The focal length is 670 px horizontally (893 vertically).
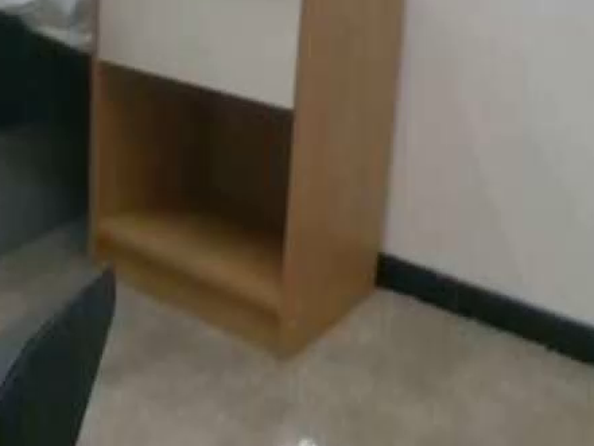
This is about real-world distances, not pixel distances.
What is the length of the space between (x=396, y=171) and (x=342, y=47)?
28.2 centimetres

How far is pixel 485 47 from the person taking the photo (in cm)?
107.2

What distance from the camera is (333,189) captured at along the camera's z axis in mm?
1007

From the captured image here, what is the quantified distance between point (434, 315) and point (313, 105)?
0.401 metres

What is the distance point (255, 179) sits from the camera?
1.312m

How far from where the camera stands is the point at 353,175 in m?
1.060

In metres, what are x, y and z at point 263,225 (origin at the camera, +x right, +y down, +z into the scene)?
(-0.060, 0.003, 1.222)

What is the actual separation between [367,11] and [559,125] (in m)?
0.336

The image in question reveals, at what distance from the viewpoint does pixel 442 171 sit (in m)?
1.141

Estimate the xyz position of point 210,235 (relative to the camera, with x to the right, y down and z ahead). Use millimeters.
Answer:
(-147, 15, 1156)

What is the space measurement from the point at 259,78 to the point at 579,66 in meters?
0.500

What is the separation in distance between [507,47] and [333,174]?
331mm

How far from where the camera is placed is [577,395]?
973 mm

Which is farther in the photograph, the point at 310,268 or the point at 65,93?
the point at 65,93

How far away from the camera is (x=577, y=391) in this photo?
981mm

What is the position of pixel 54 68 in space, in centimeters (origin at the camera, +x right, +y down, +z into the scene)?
(-42.2, -20.4, 116.8)

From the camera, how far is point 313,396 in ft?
2.941

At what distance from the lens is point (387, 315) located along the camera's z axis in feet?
3.719

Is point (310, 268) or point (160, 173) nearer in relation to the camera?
point (310, 268)

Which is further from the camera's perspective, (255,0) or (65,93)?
(65,93)

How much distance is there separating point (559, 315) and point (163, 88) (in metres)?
0.746
